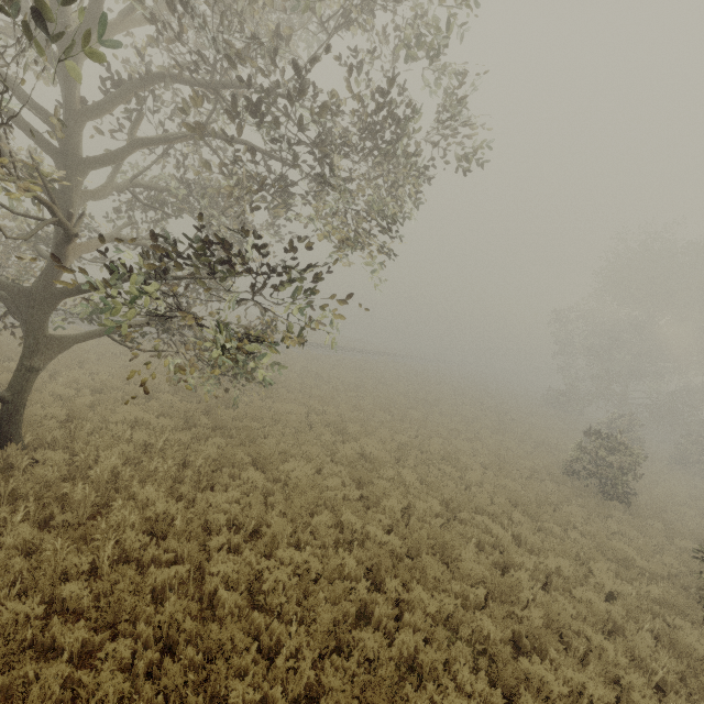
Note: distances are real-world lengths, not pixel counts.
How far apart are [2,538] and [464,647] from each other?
7747 millimetres

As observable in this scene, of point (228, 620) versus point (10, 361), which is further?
point (10, 361)

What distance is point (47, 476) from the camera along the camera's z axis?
6.96 m

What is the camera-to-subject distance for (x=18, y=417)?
742cm

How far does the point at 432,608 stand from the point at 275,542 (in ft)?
10.2

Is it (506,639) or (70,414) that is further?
(70,414)

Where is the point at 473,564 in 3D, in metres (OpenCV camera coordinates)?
(2.61, 4.57, 7.55)

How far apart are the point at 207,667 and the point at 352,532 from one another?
13.0ft

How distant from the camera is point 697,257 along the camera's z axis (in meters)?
28.1

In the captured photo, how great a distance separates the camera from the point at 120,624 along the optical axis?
15.3ft

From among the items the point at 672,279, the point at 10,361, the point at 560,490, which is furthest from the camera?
the point at 672,279

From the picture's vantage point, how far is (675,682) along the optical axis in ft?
21.1

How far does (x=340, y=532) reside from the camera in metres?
8.38

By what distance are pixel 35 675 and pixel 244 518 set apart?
11.5 ft

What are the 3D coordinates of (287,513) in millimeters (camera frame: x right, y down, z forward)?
(-1570, 3931, 8586)

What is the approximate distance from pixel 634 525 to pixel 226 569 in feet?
46.1

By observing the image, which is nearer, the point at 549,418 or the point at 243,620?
the point at 243,620

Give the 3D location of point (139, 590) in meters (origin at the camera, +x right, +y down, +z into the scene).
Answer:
(-3.09, 3.45, 5.11)

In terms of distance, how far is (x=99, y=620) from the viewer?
190 inches

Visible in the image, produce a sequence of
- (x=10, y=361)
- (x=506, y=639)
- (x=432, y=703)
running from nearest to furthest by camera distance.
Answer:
(x=432, y=703), (x=506, y=639), (x=10, y=361)

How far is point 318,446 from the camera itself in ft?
41.0

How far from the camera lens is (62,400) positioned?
1105 cm
